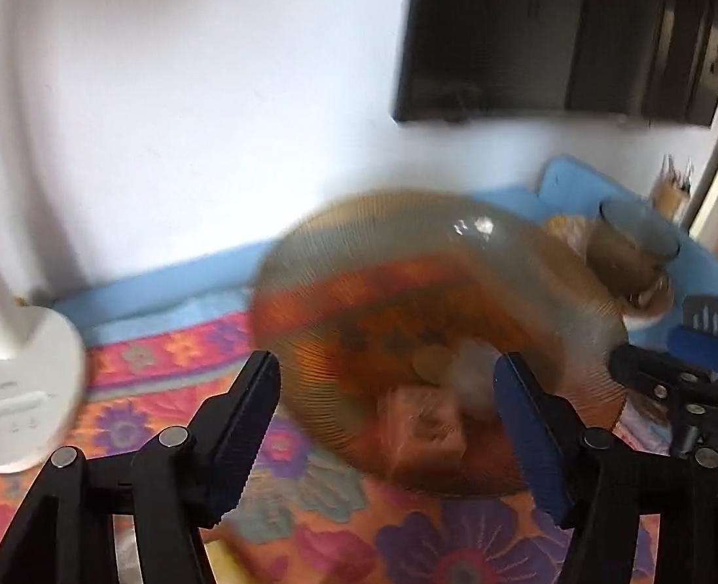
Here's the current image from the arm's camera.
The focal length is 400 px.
What's the camera's distance to the point at (347, 147)? (in millimeters) A rough figure will do. Answer: 391
What's the camera's distance to the point at (445, 535)? (in millimeters) A rough figure will do. Answer: 214
What's the camera's distance to the point at (636, 41)? (in millimeters) A rough figure will do. Answer: 336
What's the camera's distance to the point at (691, 29)? (in millimeters) A rough figure will do. Answer: 377
What's the camera's distance to the point at (166, 101)? (in millimeters) A rough figure will do. Answer: 274
